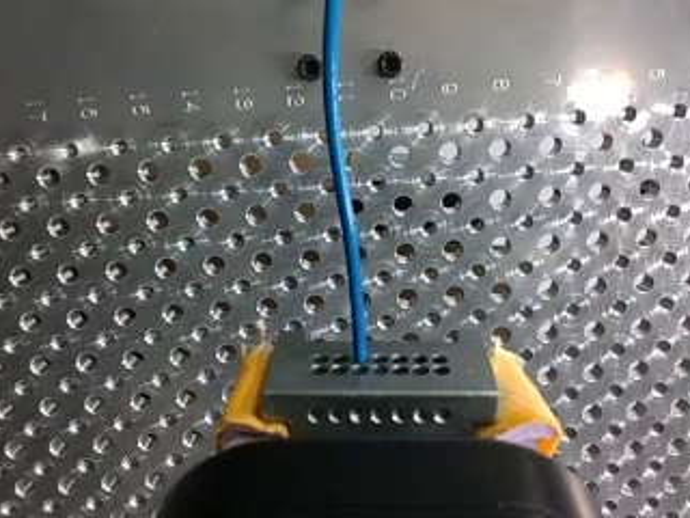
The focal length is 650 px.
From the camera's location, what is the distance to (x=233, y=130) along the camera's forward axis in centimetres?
25.9

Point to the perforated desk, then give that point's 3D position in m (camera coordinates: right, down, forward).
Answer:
(74,268), at (-0.113, 0.004, 0.277)

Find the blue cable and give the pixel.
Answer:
(343, 216)

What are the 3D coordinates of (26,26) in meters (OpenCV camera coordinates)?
(-0.118, -0.086, 0.250)

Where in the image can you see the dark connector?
(380, 393)

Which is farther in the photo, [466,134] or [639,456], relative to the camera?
[639,456]

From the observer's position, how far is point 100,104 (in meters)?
0.257

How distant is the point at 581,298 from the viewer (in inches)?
10.81

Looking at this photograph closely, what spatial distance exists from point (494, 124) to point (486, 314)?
8.0cm

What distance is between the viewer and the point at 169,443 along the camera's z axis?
29.6 cm

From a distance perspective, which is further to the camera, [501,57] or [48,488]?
[48,488]

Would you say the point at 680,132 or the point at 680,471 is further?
the point at 680,471

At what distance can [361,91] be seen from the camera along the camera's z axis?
0.832ft

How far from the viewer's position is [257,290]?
0.905 feet

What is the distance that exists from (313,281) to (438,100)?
0.089 m

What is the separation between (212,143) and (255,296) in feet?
0.214

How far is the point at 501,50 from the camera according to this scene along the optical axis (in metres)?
0.249

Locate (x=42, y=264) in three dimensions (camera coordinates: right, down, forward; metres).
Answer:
(-0.125, 0.002, 0.274)

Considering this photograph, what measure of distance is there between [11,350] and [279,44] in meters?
0.173

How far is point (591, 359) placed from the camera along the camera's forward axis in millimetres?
282
